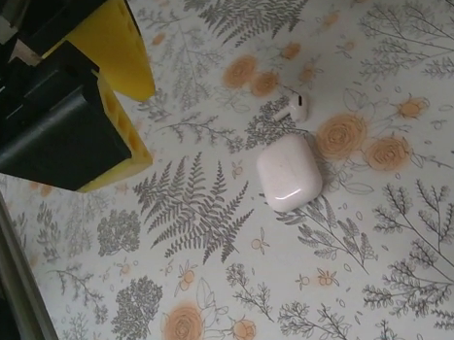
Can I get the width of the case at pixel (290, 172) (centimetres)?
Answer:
4.5cm
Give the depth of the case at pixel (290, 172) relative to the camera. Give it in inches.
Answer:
10.9in
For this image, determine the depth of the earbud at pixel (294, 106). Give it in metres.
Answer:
0.308m
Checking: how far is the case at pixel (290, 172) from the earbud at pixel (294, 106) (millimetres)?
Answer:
66mm
